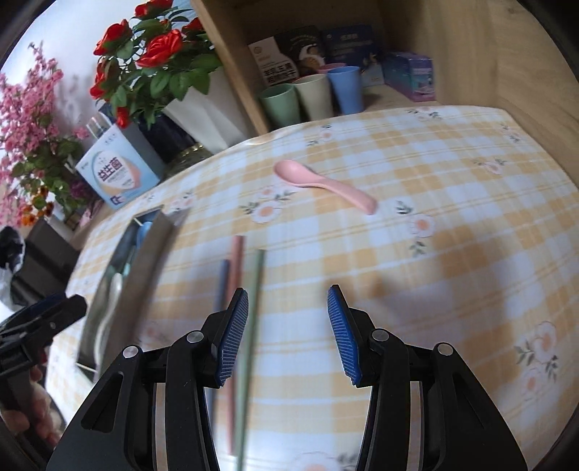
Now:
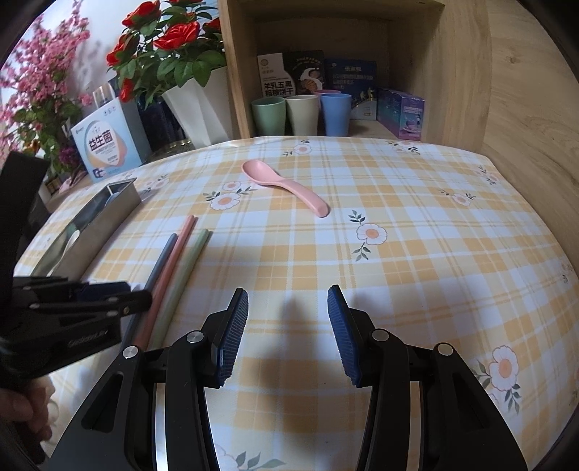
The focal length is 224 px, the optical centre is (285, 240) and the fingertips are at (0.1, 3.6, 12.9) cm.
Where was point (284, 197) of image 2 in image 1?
[327, 196]
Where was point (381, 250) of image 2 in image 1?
[434, 242]
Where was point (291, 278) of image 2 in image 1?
[358, 287]
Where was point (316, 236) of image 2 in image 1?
[371, 237]
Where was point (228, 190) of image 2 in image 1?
[265, 198]
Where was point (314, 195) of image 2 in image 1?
[356, 191]
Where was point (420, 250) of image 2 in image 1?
[468, 236]
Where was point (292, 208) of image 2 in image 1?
[339, 208]
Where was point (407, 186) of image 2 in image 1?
[442, 162]
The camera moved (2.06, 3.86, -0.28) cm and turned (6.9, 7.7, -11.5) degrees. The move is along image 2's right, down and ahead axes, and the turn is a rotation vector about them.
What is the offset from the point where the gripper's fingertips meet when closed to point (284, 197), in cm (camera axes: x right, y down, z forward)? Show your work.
Same point in image 1: (327, 196)
Lens distortion: small
Corrected for the turn = (327, 196) rotated by (-6.9, -7.7, 11.5) degrees = (301, 230)
Parallax in y = 230 - 197 = 33 px
Pixels from centre = 230 - 240 = -10 px
Depth = (focal length * move down - pixels from centre * move ahead) / parallax = (224 * 3.86 - (-10) * (-0.28)) / 33 = (864.64 - 2.8) / 33 = 861.84 / 33 = 26.1 cm
Right of the camera = (x - centre x) * depth / focal length = (284 - 285) * 26.1 / 224 = -0.1 cm
Down from the camera = (y - centre y) * depth / focal length = (197 - 240) * 26.1 / 224 = -5.0 cm
Offset = (right, down, depth) - fingertips = (-0.1, -5.0, 26.1) - (0.1, 3.6, 12.9) = (-0.2, -8.6, 13.2) cm
Between the fingers? no
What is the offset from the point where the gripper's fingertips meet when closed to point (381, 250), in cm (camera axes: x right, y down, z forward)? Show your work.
Same point in image 1: (434, 242)
Lens distortion: too large to triangulate
Estimated depth ~ 18.6 cm
Right of the camera ~ 8.5 cm
Down from the camera ~ 0.8 cm
Offset = (right, down, depth) - fingertips = (8.5, 0.8, 18.6) - (0.1, 3.6, 12.9) = (8.4, -2.8, 5.7) cm
Between the fingers? no
